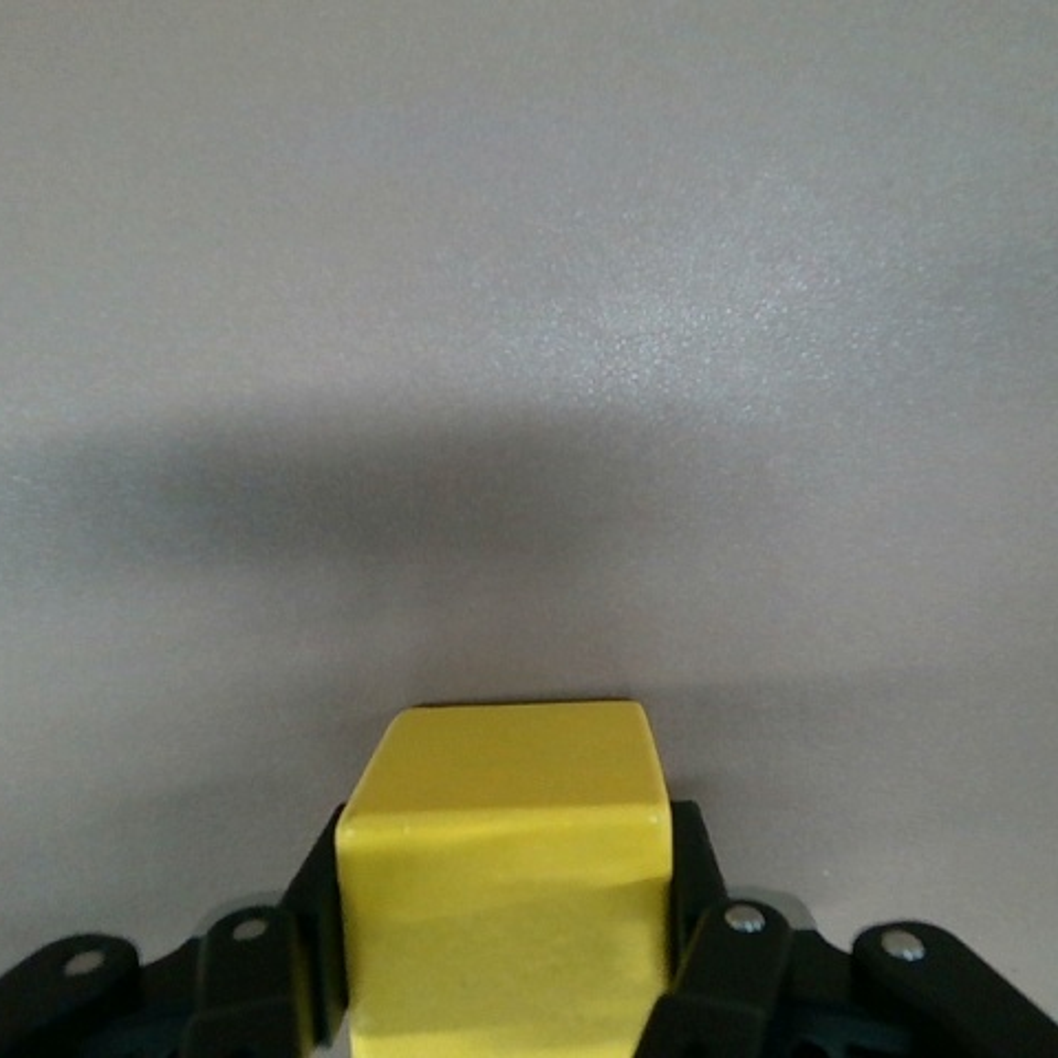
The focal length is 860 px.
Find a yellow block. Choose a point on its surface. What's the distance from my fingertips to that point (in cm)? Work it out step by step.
Where the fingertips would meet: pixel (517, 843), depth ≈ 16.4 cm
Yellow block: pixel (503, 838), depth ≈ 12.3 cm
Forward = object depth − fingertip depth = 12.3 − 16.4 = -4.1 cm
Right of the fingertips ≈ 0.1 cm
Down from the fingertips ≈ -1.5 cm
Total distance = √(forward² + right² + down²) = √((-4.1)² + 0.1² + (-1.5)²) = 4.4 cm
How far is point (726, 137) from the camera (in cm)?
15.5
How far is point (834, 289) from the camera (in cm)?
15.9
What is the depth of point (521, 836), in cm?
12.3
